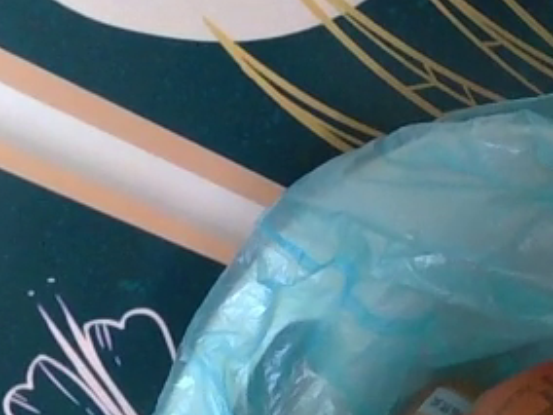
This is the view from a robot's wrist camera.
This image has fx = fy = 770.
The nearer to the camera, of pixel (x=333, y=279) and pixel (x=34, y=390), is pixel (x=333, y=279).
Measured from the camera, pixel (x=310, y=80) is 0.330 meters away.
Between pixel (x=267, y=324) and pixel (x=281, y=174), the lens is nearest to pixel (x=267, y=324).
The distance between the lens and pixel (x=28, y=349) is 0.324 meters.
